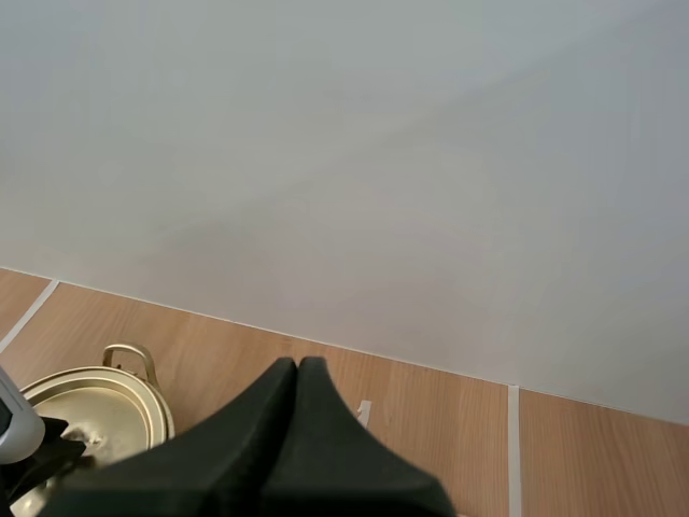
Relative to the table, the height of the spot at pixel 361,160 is 0.283 m.
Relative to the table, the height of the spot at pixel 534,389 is 0.000 m.
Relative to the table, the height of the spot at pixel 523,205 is 0.266 m.
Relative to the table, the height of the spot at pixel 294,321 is 0.034 m.
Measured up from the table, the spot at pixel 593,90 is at 0.354 m.
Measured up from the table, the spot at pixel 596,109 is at 0.343 m.
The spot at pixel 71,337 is 0.000 m above the table.
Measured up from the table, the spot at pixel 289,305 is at 0.068 m.
